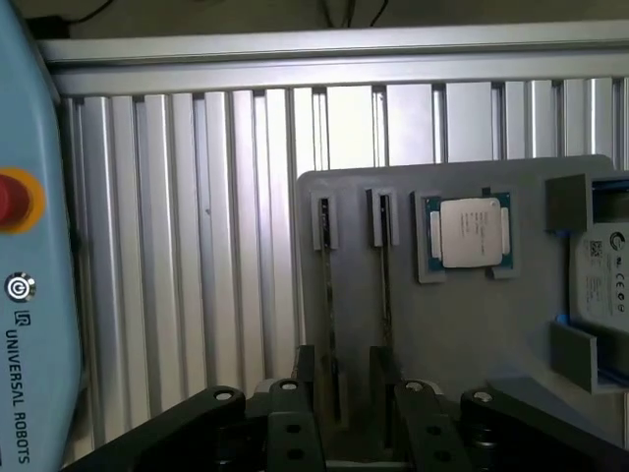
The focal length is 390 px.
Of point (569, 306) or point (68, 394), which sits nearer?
point (68, 394)

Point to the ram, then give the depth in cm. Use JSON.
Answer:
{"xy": [328, 294], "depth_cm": 24.8}

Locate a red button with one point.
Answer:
[12, 199]

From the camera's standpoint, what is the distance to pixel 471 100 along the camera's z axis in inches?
10.09

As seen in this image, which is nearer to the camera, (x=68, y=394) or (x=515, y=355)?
(x=68, y=394)

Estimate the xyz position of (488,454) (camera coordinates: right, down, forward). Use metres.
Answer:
(0.042, 0.052, 0.092)

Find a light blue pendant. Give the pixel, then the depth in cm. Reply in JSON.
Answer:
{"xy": [30, 246], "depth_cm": 21.8}

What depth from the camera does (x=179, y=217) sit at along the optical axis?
10.26 inches

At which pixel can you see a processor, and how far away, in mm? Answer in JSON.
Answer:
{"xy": [471, 231], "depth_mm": 238}

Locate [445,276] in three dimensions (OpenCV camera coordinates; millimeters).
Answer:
(86, 24, 252)

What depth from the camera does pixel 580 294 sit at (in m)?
0.24

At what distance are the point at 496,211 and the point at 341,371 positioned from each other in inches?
5.39

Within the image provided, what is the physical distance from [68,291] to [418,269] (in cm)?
21.3

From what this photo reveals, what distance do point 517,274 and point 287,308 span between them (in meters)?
0.15

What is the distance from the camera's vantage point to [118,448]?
7.6 centimetres

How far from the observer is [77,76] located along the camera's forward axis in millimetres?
256

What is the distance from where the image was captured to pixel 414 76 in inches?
10.06

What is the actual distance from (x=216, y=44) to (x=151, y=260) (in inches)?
5.88

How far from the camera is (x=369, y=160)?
0.26 metres

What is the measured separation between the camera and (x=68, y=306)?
0.22m
